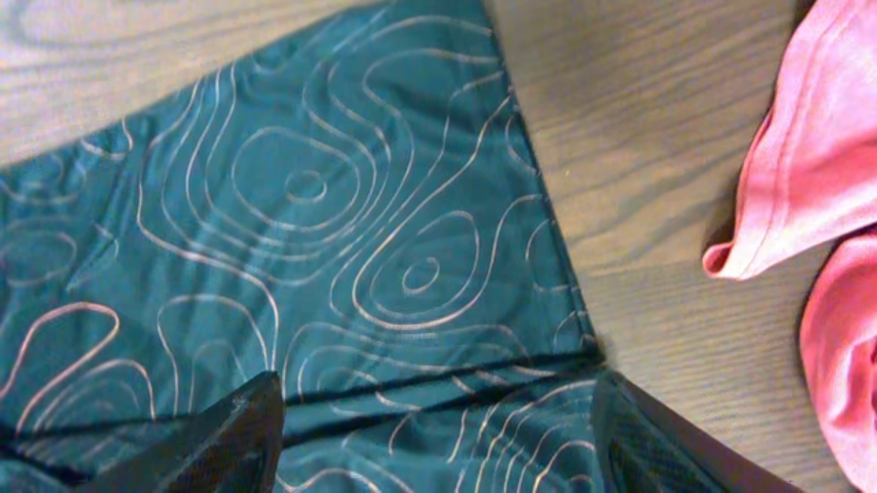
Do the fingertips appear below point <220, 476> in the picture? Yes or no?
no
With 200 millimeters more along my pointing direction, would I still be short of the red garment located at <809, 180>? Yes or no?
no
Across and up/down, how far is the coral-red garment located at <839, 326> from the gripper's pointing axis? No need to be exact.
right: 19 centimeters, down: 5 centimeters
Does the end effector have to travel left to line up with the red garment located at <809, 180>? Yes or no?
no
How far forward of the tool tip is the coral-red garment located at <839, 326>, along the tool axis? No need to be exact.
11 centimeters
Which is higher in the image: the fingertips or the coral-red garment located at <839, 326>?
the coral-red garment located at <839, 326>
